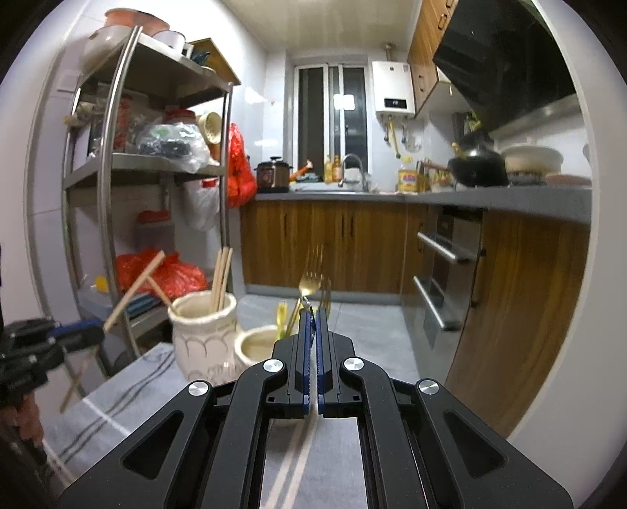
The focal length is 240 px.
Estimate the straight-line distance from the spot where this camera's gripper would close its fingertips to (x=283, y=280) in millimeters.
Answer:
1695

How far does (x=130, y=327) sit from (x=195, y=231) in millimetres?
865

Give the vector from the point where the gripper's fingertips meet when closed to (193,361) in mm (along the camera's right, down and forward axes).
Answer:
(-129, 73, 88)

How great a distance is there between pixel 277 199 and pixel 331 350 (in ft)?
5.44

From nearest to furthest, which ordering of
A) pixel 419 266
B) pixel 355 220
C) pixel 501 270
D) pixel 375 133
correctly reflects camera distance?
pixel 501 270 → pixel 419 266 → pixel 355 220 → pixel 375 133

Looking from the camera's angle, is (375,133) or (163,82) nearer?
(163,82)

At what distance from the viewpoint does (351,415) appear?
2.71 inches

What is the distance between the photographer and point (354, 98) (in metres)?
1.99

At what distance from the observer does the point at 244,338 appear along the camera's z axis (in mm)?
249

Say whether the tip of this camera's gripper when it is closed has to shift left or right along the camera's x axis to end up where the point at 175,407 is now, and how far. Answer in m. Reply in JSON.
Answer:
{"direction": "left", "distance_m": 0.043}

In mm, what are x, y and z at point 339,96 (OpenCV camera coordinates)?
(260, -1623, 2007)

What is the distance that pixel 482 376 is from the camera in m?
0.39

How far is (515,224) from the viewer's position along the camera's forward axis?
336 millimetres

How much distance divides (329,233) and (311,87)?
1.65m

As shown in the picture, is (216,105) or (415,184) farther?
(415,184)

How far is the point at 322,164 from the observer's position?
2205mm

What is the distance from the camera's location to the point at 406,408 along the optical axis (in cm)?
6.4

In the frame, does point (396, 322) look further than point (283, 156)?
No

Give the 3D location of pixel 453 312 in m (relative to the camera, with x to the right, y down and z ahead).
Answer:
(0.429, 0.165, 0.641)

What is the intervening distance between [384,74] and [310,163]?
1132 mm

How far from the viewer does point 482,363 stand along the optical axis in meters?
0.41

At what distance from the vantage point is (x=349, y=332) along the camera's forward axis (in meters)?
1.36

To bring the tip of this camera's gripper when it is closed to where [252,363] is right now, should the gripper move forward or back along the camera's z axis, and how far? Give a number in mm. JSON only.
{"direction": "forward", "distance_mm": 80}

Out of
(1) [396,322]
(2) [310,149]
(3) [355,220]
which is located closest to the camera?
(1) [396,322]

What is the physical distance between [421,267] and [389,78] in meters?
1.71

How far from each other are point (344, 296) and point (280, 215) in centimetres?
74.2

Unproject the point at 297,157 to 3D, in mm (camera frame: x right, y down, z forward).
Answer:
(-165, -1008, 2240)
